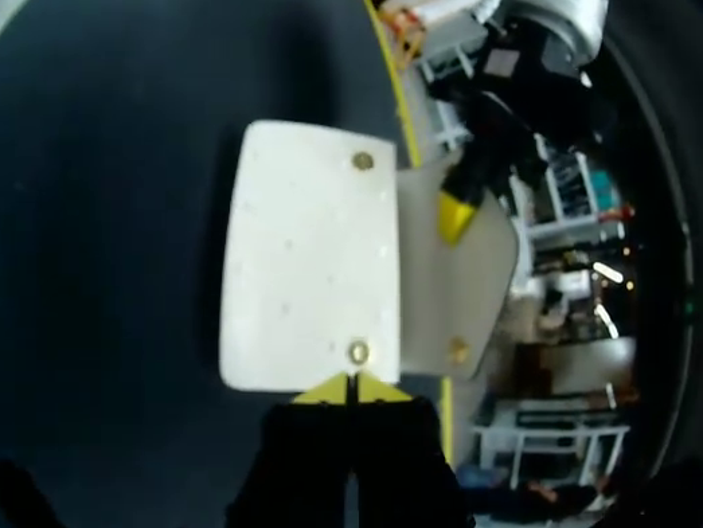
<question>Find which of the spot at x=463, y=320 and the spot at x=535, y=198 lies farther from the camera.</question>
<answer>The spot at x=535, y=198.</answer>
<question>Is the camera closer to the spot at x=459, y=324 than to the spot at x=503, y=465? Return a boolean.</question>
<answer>True</answer>
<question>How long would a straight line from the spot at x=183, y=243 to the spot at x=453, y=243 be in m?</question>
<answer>0.220 m.</answer>
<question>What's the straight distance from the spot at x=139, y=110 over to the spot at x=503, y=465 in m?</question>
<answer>4.186 m.</answer>
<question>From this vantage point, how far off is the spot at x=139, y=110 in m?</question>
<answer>0.169 m.</answer>
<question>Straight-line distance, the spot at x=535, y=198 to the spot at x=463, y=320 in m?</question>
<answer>2.893 m.</answer>
